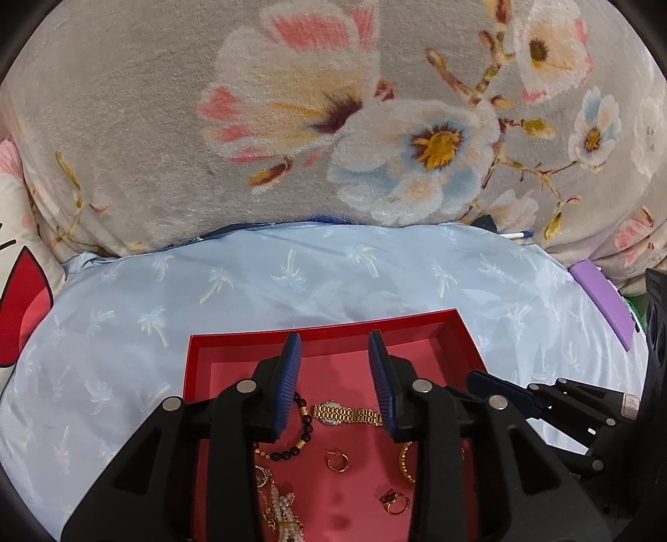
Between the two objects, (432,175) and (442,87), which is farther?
(432,175)

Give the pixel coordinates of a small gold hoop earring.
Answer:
(337, 460)

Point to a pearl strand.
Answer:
(280,508)

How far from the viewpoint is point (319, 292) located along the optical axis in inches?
10.31

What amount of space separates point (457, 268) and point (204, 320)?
305 mm

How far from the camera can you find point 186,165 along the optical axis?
0.239m

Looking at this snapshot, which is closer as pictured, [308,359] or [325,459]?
[325,459]

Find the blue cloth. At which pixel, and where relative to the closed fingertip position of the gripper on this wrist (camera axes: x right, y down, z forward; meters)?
(125, 333), offset (-0.233, 0.036, 0.080)

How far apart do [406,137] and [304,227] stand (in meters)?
0.172

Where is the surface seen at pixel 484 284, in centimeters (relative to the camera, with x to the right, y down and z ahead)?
(19.4, 1.8, 29.0)

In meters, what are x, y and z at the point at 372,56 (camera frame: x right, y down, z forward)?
(0.036, -0.196, 0.171)

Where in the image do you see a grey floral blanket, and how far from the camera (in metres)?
[292,125], 0.228 metres

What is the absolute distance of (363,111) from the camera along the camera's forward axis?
0.731 ft

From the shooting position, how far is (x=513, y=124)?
22.3cm

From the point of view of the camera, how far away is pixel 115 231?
27.4 centimetres

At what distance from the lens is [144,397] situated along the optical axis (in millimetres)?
175

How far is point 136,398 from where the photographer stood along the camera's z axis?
17.1 cm

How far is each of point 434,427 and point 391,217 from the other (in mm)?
330

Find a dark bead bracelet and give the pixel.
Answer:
[293,445]

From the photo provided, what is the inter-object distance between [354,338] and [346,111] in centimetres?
21.9

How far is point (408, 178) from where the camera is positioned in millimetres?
300

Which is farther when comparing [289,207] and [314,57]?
[289,207]

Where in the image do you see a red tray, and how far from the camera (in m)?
(324,333), 0.208 m
